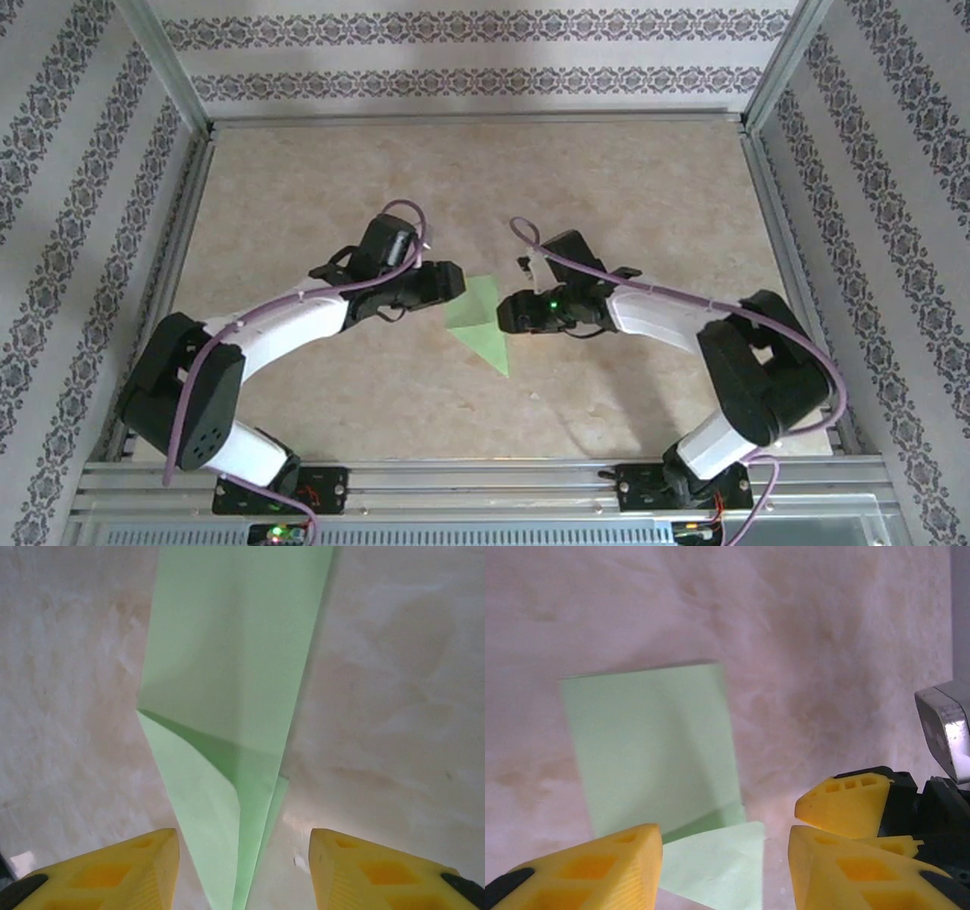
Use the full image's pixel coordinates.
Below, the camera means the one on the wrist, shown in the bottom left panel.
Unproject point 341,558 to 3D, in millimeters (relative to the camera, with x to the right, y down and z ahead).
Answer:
(36, -63, 108)

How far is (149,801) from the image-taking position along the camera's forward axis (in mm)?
176

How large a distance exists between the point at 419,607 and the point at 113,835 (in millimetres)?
208

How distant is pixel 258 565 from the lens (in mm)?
127

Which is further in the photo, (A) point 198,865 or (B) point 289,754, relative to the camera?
(A) point 198,865

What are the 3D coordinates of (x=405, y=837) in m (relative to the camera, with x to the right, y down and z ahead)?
(0.057, 0.037, 0.103)

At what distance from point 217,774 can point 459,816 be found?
97 millimetres

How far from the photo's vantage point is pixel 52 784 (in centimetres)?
24.1

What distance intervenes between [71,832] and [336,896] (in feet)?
0.735

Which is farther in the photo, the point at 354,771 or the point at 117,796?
the point at 117,796

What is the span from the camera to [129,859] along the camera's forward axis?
0.233 feet

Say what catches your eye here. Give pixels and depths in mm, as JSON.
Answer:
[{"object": "paper", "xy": [227, 690], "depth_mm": 140}]

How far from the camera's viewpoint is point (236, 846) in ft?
0.469

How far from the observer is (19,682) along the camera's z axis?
0.261 metres

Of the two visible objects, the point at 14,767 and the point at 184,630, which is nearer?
the point at 184,630

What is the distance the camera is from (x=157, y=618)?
16.2 centimetres

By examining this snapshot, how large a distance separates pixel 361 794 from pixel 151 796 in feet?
0.388

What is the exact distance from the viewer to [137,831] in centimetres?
18.4
